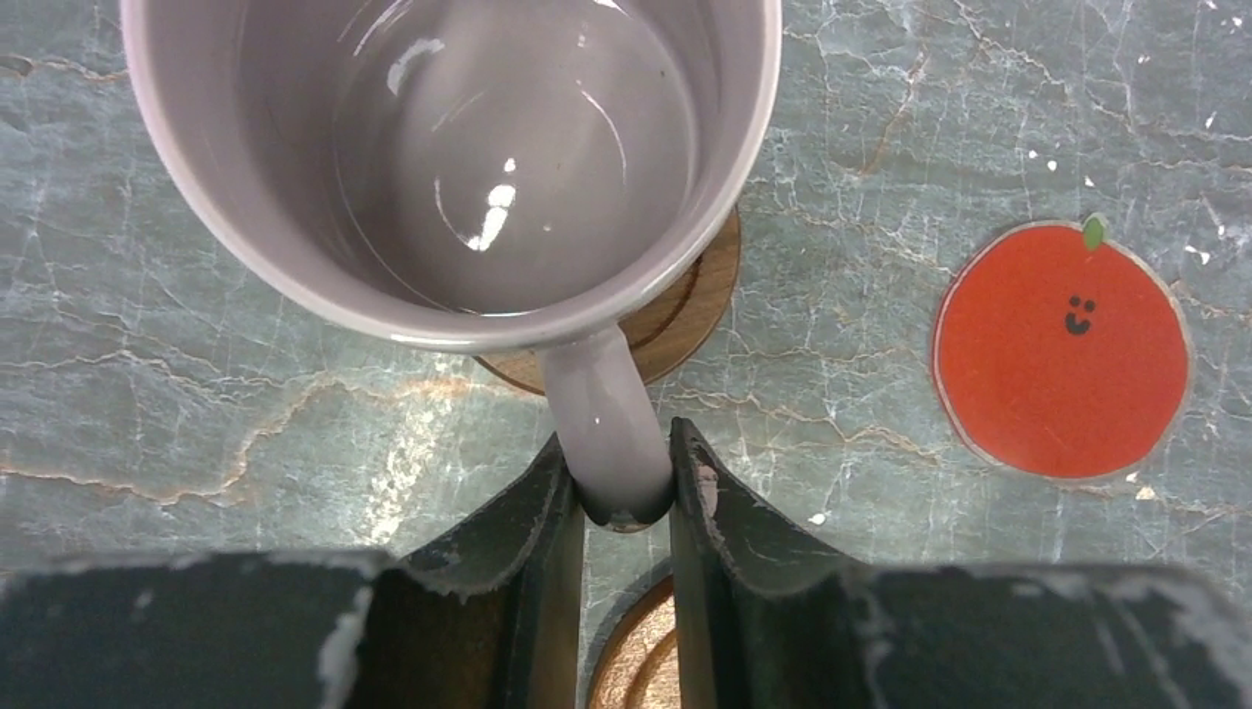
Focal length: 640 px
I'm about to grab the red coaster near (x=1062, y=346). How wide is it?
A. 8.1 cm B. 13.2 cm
A.

